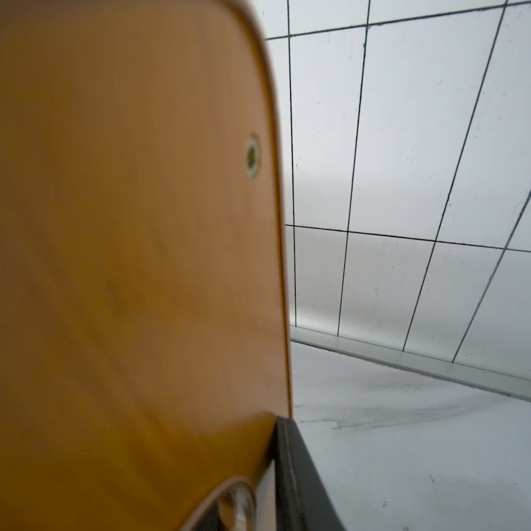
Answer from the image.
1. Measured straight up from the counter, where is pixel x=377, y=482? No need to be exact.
0 cm
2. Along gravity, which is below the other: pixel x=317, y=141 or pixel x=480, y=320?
pixel x=480, y=320
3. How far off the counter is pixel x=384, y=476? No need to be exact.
0 cm
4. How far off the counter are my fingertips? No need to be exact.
21 cm
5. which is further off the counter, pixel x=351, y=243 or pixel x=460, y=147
pixel x=460, y=147
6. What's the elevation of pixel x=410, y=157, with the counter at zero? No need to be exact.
20 cm
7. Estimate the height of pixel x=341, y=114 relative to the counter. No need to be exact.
24 cm
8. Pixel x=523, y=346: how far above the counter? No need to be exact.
3 cm
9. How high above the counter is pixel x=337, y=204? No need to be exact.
16 cm
